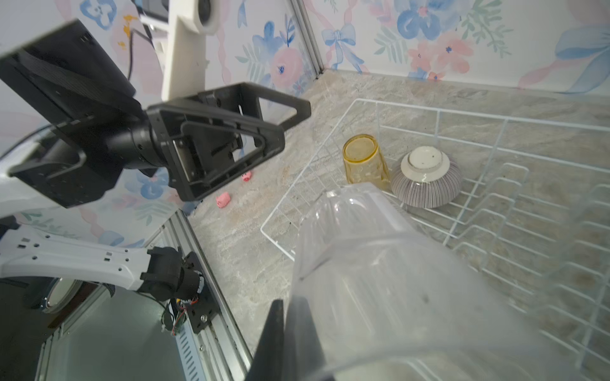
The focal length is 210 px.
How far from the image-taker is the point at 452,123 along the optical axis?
45.4cm

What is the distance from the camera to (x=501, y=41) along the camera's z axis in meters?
0.418

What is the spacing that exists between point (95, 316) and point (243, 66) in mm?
856

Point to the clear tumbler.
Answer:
(380,264)

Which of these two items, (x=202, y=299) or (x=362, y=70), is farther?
(x=362, y=70)

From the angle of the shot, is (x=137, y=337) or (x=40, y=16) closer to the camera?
(x=40, y=16)

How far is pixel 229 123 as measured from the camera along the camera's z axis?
13.7 centimetres

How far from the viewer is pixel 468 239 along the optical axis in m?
0.338

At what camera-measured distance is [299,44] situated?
0.773m

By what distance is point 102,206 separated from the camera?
609 mm

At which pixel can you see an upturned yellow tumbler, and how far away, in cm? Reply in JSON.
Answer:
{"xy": [362, 161], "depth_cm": 37.2}

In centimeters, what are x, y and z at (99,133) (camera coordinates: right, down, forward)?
(-17.7, -5.0, 20.1)

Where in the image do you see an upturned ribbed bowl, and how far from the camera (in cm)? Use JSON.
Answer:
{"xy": [426, 180], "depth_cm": 34.6}

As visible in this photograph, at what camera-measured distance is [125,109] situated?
0.627 feet

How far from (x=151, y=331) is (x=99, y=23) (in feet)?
2.195

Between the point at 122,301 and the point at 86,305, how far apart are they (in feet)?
0.609

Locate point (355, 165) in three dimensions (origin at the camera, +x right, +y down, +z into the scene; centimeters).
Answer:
(11.8, -4.1, 38.1)

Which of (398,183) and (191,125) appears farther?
(398,183)

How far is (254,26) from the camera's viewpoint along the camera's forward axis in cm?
66.2

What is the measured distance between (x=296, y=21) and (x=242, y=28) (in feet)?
0.671
